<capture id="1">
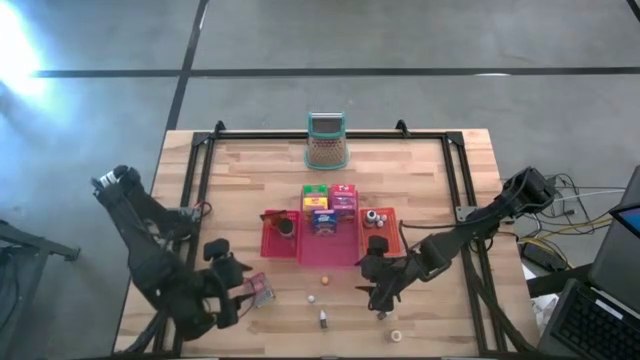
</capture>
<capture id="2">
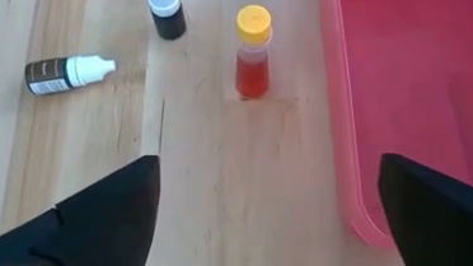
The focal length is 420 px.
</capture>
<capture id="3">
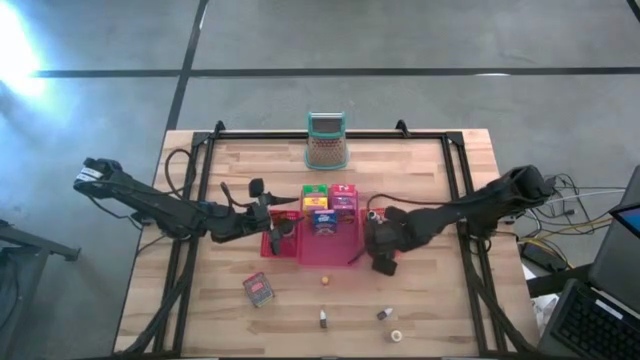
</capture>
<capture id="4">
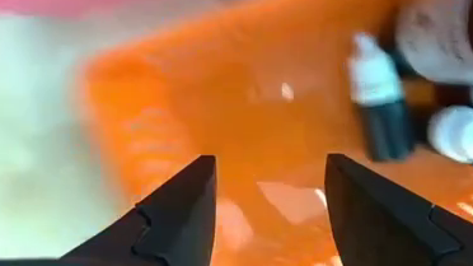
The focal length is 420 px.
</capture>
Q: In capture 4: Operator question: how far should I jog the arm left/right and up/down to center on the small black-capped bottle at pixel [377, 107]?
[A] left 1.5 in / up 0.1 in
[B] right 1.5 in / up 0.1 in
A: B
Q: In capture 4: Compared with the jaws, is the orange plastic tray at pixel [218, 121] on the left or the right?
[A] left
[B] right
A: A
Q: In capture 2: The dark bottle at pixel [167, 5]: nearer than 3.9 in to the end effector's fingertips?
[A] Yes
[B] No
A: B
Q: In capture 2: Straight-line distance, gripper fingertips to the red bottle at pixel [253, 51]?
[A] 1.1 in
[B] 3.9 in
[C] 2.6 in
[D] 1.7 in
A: B
